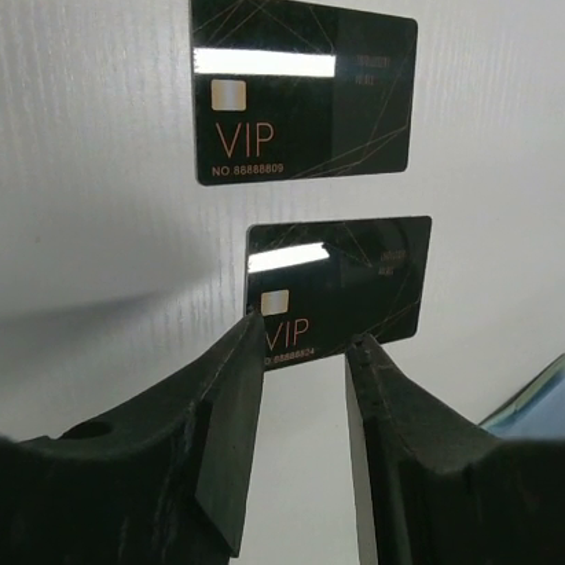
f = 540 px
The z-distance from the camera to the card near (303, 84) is 0.170m.
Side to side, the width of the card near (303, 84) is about 0.053m.
